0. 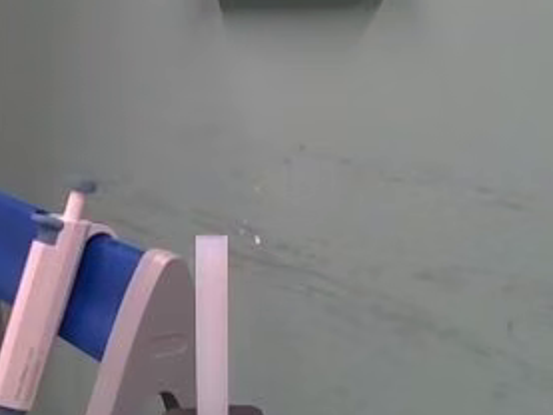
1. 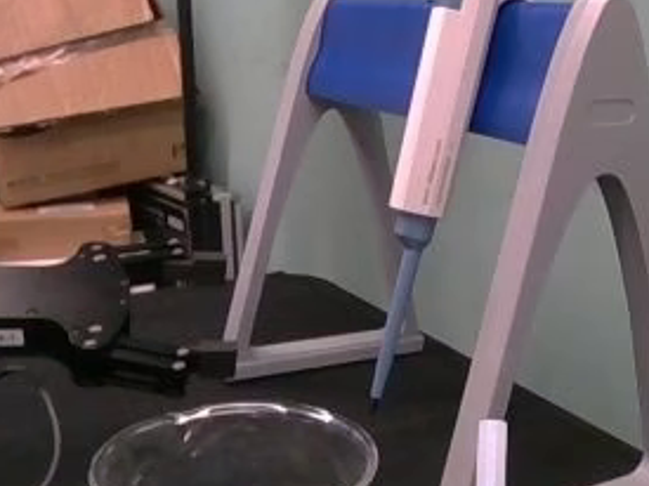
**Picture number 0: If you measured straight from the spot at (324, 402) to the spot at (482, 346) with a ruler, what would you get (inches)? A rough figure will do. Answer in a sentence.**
Going straight from the spot at (324, 402) to the spot at (482, 346) covers 8 inches.

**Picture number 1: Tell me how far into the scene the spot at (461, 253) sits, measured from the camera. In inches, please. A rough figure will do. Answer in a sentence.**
Looking through the camera, the spot at (461, 253) is about 47 inches away.

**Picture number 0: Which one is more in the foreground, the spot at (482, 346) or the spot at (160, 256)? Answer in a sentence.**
Of the spot at (482, 346) and the spot at (160, 256), the one in front from the camera's view is the spot at (160, 256).

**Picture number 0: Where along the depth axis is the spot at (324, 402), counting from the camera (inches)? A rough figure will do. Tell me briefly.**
The spot at (324, 402) sits 34 inches from the camera.

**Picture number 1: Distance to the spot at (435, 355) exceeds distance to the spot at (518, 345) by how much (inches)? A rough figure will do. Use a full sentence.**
The depth of the spot at (435, 355) minus the depth of the spot at (518, 345) comes out to 12 inches.

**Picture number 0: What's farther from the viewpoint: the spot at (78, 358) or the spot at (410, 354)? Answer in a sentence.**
Ranking the spot at (78, 358) and the spot at (410, 354) by depth, the farther comes out as the spot at (78, 358).

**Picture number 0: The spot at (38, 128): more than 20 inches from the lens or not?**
yes

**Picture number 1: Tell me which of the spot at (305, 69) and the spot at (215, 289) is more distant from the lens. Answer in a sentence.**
When the spot at (305, 69) and the spot at (215, 289) are compared by camera distance, the farther is the spot at (215, 289).

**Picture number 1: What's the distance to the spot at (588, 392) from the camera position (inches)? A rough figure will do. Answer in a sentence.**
The spot at (588, 392) appears at a camera distance of 39 inches.

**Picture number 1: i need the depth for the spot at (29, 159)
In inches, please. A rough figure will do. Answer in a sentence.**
From the lens, the spot at (29, 159) is about 74 inches away.

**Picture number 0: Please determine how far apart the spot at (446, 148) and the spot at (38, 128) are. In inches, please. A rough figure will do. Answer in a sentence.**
The segment joining the spot at (446, 148) and the spot at (38, 128) has a length of 28 inches.

